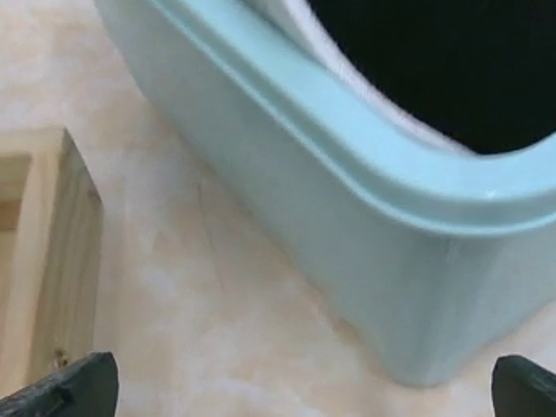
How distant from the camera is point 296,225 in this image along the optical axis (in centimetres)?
24.6

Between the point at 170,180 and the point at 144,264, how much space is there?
0.176ft

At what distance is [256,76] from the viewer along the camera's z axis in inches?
6.13

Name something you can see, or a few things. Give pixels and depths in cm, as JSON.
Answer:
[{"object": "black hat", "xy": [530, 4], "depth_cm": 21.5}]

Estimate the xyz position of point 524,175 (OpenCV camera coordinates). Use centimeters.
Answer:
(4.9, -0.7, 12.5)

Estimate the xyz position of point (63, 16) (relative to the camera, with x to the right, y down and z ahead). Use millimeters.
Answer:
(-138, -123, 436)

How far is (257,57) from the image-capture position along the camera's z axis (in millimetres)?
155

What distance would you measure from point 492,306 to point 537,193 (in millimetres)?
85

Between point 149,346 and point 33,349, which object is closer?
point 33,349

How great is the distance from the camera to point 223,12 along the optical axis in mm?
167

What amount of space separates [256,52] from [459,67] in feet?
0.37

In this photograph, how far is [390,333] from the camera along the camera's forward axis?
21.4cm

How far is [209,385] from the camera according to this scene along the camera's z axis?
25.5 cm

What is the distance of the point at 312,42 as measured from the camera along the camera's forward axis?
0.15m

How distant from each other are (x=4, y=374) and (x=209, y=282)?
10.2cm

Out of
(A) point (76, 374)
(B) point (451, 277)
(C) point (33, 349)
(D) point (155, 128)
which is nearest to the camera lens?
(A) point (76, 374)

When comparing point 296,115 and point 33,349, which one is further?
point 33,349

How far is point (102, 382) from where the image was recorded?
0.476 feet
